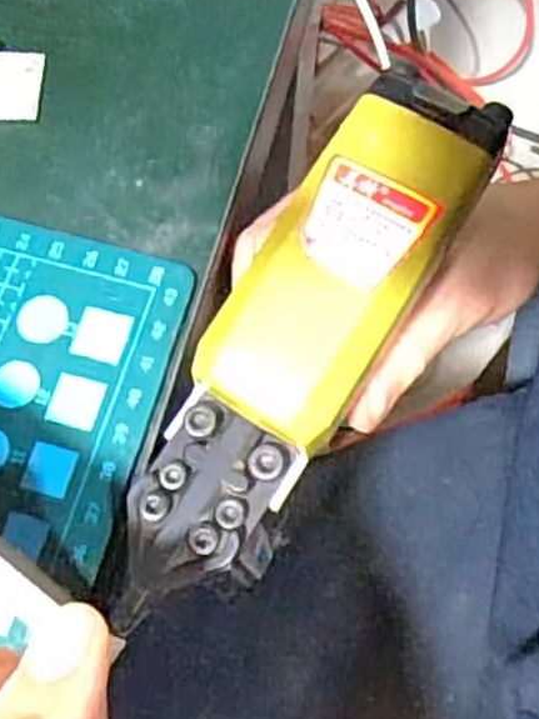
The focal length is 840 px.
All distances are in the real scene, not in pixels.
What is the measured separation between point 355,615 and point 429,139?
247 millimetres

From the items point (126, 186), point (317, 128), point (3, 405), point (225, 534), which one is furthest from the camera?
point (317, 128)

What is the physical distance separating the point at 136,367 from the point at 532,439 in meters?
0.24

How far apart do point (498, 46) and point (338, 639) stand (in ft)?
3.50

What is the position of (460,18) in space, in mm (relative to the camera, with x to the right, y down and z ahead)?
(294, -522, 1221)

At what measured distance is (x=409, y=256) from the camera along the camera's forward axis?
19.9cm

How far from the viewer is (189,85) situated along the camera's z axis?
0.857ft

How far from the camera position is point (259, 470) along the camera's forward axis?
19.9cm

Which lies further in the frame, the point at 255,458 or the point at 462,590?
the point at 462,590

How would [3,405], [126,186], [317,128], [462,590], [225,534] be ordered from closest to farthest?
[225,534] → [3,405] → [126,186] → [462,590] → [317,128]

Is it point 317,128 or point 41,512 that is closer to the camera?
point 41,512

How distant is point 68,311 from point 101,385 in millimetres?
24

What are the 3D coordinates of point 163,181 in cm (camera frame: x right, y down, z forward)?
(-3.2, -5.4, 24.7)

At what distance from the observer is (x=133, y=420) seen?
8.63 inches

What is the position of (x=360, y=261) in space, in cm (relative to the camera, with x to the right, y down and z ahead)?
(2.2, -2.3, 19.8)

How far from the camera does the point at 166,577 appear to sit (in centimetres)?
19.4

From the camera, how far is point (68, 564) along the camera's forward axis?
206 millimetres

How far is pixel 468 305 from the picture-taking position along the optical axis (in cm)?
24.9

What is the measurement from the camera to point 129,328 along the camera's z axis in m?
0.23

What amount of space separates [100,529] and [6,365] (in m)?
0.05

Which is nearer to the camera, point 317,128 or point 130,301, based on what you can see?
point 130,301

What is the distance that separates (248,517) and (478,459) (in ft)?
0.74

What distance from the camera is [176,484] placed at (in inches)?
7.93
